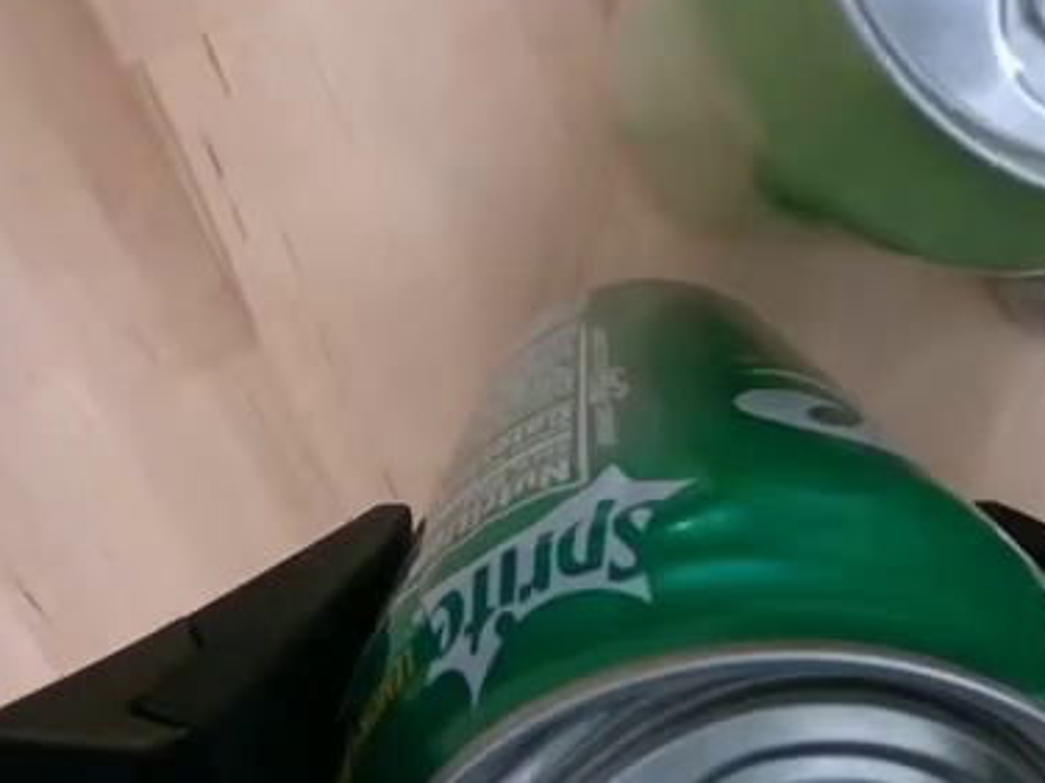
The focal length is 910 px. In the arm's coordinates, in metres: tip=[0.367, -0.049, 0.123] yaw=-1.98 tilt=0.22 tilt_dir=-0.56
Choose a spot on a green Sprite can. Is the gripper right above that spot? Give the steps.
Green Sprite can: at (701, 570)
Spot straight below the gripper: (700, 538)
Error right in the image ≈ -0.005 m
Error up in the image ≈ 0.012 m, ignoring height (the point only appears below the landing spot because of the viewpoint)
Image right, in the arm's axes = (cos(yaw), sin(yaw)) = (cos(-1.98), sin(-1.98)) = (-0.398, -0.917)
Image up, in the arm's axes = (-sin(yaw), cos(yaw)) = (0.917, -0.398)
Move = error right · image right + error up · image up = -0.005 · (-0.398, -0.917) + 0.012 · (0.917, -0.398) = (0.013, 0.000) m
New position = tip + move = (0.367, -0.049) + (0.013, 0.000) = (0.380, -0.049) m
Length of the move = √(0.013² + 0.000²) = 0.013 m
Lined up (within 0.02 m)? 0.013 < 0.02, so yes
